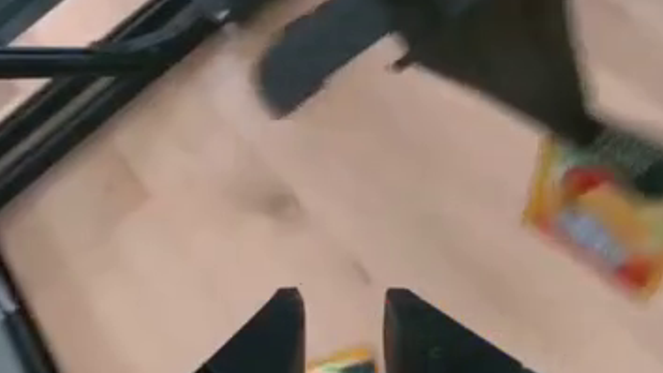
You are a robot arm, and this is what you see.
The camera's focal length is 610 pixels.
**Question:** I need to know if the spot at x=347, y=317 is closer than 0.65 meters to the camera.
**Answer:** Yes

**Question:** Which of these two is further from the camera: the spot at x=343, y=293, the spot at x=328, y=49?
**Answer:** Probably the spot at x=343, y=293.

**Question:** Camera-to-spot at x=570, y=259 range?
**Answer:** It's about 0.415 meters away.

